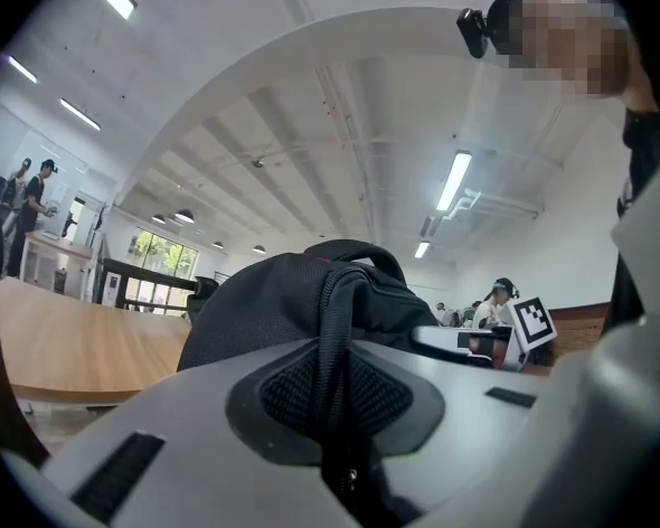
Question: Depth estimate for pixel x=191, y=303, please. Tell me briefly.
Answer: Looks like 1.05 m.

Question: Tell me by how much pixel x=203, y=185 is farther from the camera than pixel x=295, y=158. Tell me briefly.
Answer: Depth difference is 1.23 m.

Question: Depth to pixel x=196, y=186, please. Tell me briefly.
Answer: Estimated at 4.32 m.

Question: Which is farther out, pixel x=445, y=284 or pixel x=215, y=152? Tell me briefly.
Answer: I'd go with pixel x=445, y=284.

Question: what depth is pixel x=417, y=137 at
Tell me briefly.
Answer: 1.87 m from the camera.

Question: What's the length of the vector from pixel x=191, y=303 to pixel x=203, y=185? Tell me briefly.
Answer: Roughly 5.15 m.

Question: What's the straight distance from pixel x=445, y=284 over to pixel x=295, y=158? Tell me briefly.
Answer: About 5.74 m, straight-line.

